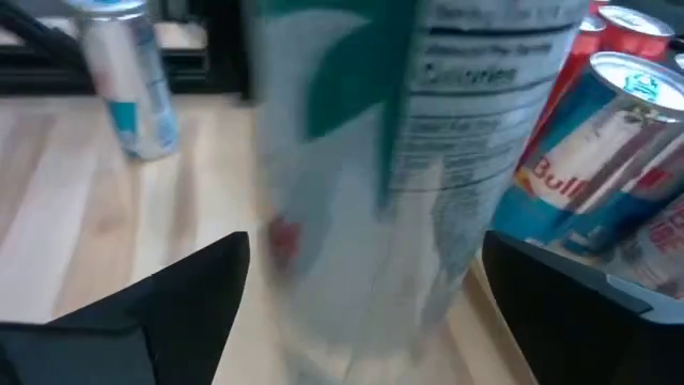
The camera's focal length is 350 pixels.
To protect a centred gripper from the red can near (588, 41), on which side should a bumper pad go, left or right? Right.
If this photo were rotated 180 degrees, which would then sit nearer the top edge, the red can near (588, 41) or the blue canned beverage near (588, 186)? The blue canned beverage.
